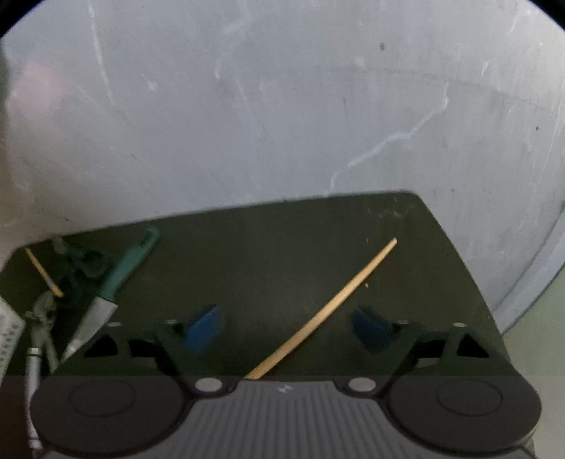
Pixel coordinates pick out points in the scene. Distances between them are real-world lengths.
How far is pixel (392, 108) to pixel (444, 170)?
0.102 m
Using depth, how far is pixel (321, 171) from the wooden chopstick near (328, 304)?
0.144 m
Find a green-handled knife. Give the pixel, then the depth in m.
(113, 282), 0.214 m
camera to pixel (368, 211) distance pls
0.258 m
